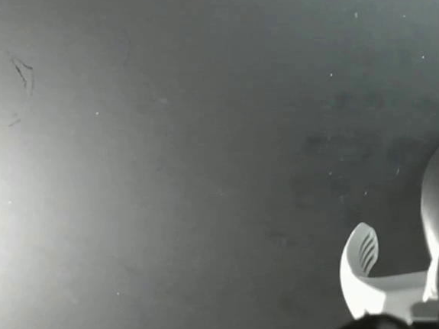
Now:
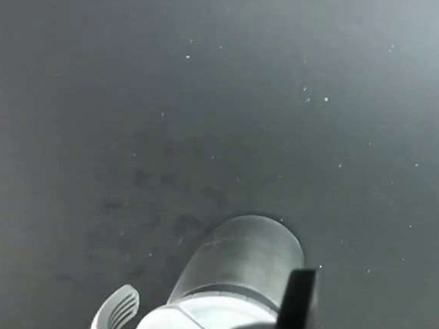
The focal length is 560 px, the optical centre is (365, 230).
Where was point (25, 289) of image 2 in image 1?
[239, 252]
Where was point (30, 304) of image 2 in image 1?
[246, 268]
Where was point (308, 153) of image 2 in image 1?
out of view
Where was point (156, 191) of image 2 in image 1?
[362, 115]
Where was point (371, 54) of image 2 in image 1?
out of view
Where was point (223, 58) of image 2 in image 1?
out of view
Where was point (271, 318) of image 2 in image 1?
out of view
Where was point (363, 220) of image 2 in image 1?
out of view
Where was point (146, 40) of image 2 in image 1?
out of view
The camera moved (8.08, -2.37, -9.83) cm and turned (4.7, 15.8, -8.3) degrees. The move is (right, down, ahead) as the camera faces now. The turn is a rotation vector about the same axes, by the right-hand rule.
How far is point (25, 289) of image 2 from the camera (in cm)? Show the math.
Match in image 1: (239, 252)
Lens distortion: small
With the camera's turn undone = (239, 252) rotated by (-4.7, -15.8, 8.3) degrees = (55, 271)
Parallax in x = 55 - 25 = 30 px
Pixels from centre = 55 - 365 = -310 px
Depth = (focal length * move right - pixels from centre * move ahead) / parallax = (560 * 8.08 - (-310) * (-9.83)) / 30 = (4524.8 - 3047.3) / 30 = 1477.5 / 30 = 49.2 cm
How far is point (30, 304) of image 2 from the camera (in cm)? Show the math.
Match in image 1: (246, 268)
Lens distortion: small
With the camera's turn undone = (246, 268) rotated by (-4.7, -15.8, 8.3) degrees = (60, 289)
Parallax in x = 60 - 30 = 30 px
Pixels from centre = 60 - 365 = -305 px
Depth = (focal length * move right - pixels from centre * move ahead) / parallax = (560 * 8.08 - (-305) * (-9.83)) / 30 = (4524.8 - 2998.15) / 30 = 1526.65 / 30 = 50.9 cm
